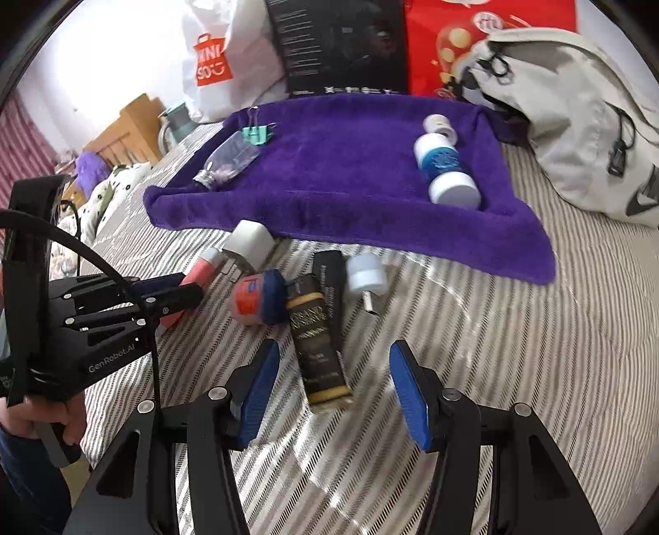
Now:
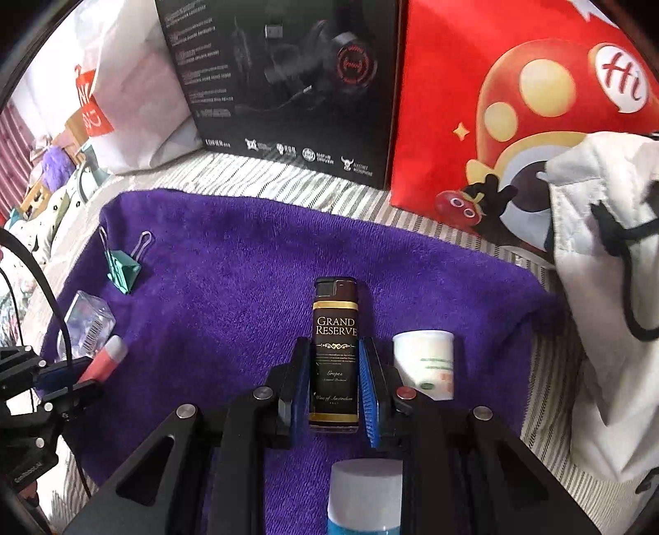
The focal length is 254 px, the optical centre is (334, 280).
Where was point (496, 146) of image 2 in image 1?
[449, 64]
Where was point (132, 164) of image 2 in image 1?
[237, 105]
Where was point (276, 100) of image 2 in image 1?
[348, 63]
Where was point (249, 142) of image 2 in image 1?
[328, 88]
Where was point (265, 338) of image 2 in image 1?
[366, 136]
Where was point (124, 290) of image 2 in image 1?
[261, 142]
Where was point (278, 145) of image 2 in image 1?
[347, 87]
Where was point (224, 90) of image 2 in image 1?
[315, 59]
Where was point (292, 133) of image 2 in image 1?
[356, 79]
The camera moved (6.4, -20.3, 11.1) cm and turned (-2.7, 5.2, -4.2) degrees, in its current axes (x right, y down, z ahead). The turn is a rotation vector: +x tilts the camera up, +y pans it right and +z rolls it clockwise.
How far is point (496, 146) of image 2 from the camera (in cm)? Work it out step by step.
Match in image 1: (449, 64)
Lens distortion: too large to triangulate
Depth by eye ≈ 9.5 cm
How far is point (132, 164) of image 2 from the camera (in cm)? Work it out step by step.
Match in image 1: (237, 105)
Lens distortion: too large to triangulate
Depth by eye ≈ 21.3 cm
